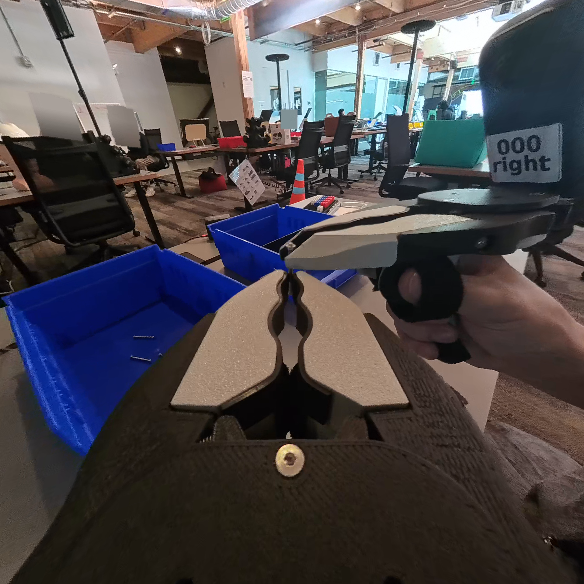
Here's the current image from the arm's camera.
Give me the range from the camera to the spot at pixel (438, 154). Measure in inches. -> 68.0 inches
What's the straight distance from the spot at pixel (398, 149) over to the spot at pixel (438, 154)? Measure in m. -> 0.567 meters
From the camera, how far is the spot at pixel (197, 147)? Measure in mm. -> 4036 millimeters
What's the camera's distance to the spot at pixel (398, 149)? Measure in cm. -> 219.7 centimeters
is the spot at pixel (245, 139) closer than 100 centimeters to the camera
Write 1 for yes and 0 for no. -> 0
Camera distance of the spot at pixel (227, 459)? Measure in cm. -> 5.0 centimeters
